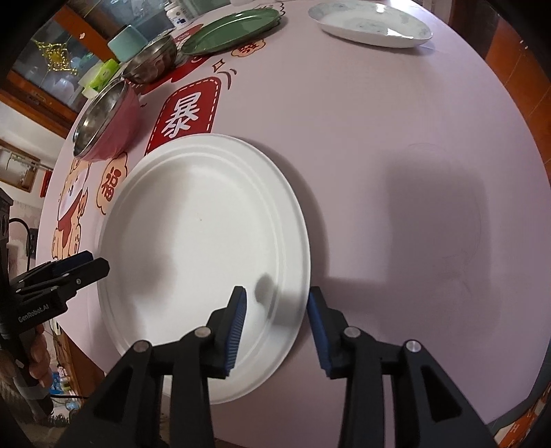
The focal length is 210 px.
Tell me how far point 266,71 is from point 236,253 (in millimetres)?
202

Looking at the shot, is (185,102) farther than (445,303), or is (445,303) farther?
(185,102)

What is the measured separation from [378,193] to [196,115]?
0.658ft

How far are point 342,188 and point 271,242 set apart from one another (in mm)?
62

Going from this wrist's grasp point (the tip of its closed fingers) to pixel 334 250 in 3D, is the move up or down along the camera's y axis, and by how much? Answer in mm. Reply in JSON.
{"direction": "up", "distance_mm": 28}

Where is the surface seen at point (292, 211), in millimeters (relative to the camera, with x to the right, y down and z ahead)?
(10, -16, 127)

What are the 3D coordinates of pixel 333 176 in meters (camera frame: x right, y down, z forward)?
(0.041, -0.044, 0.143)

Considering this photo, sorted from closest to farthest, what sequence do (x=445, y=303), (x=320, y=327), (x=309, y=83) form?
(x=320, y=327)
(x=445, y=303)
(x=309, y=83)

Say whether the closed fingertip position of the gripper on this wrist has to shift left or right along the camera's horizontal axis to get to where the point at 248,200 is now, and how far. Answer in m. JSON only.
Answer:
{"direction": "left", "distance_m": 0.021}

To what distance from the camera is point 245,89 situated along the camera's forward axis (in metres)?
0.18

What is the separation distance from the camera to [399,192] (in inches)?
5.06

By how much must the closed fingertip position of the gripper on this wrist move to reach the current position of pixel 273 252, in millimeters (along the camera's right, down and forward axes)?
(-3, -27, 6)

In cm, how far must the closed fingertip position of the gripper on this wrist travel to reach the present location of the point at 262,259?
2.7

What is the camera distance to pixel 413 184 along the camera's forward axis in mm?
127

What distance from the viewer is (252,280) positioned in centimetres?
14.1

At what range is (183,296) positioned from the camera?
0.15 meters

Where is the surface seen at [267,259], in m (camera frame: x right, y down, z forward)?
(-0.006, 0.015, 0.139)

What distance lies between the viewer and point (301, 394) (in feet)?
0.39

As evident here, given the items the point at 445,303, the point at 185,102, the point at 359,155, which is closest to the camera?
the point at 445,303

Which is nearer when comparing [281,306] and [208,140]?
[281,306]

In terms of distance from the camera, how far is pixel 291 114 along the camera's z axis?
0.16 metres

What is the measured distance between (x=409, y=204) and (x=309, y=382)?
0.467 ft

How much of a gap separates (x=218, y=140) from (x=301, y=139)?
0.07 meters

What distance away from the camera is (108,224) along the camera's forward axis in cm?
17.5

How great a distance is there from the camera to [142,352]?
0.06 m

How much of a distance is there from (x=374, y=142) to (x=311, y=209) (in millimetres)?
76
